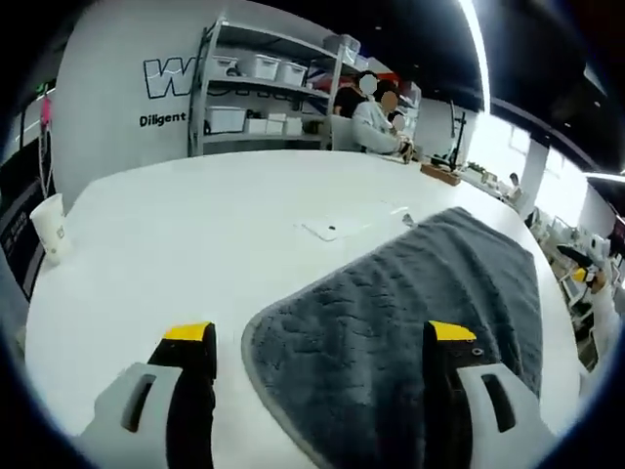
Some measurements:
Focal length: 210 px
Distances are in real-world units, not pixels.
Calculate the distance from the point at (169,265) to the point at (481,147). Use a full sentence.
Answer: Taking depth into account, the point at (169,265) and the point at (481,147) are 6710 millimeters apart.
Is the separation between the point at (311,230) and the camera under 200 millimeters? True or false?
Answer: false
Out of the point at (445,277) and the point at (377,383), which one is the farther away? Use a full sentence.
Answer: Comparing the point at (445,277) with the point at (377,383), the object at greater depth is the point at (445,277).
How far is it from the point at (311,230) over to the point at (377,383)? Use a full sentence.
Answer: From the point at (311,230) to the point at (377,383) it is 218 millimeters.
What's the straight distance from the point at (222,344) over to the point at (445,277)? Use a full sentence.
Answer: The segment joining the point at (222,344) and the point at (445,277) has a length of 257 millimeters.
What's the distance to the point at (481,147) from the camera position? Use a full sentence.
Answer: The distance from the camera to the point at (481,147) is 4048 millimeters.
Which is closer to where the photo was taken from, the point at (389,109) or the point at (169,265)? Use a full sentence.
Answer: Between the point at (389,109) and the point at (169,265), the lens is nearest to the point at (169,265).
In this picture, how far from the camera is the point at (222,344)? Use a full sentence.
Answer: Looking through the camera, the point at (222,344) is about 127 millimeters away.
